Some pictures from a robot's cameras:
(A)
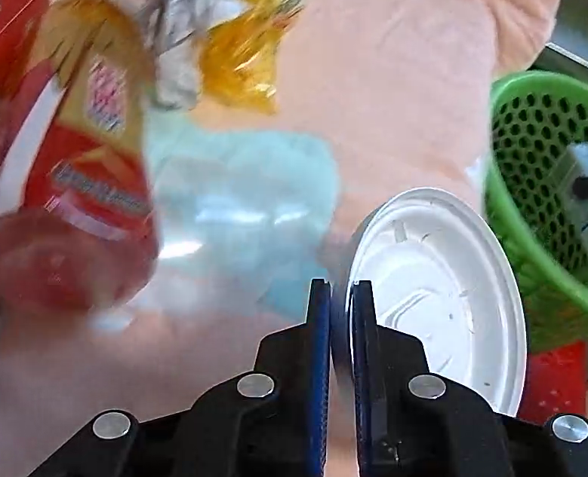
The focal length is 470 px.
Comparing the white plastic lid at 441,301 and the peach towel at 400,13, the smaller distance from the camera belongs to the white plastic lid.
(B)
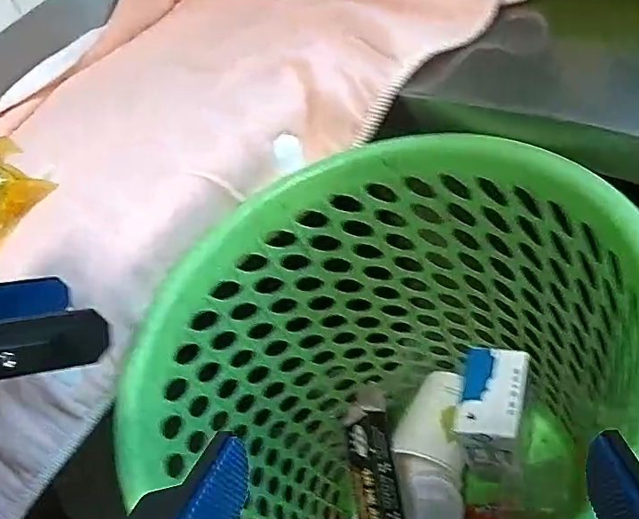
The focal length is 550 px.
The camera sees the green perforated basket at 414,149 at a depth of thirty-one centimetres.
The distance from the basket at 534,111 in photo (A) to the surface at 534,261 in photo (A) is twenty-two centimetres.
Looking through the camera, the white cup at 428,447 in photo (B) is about thirty-seven centimetres away.
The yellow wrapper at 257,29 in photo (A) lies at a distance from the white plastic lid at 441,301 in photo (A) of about sixteen centimetres.
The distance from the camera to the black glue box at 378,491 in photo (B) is thirty-six centimetres.
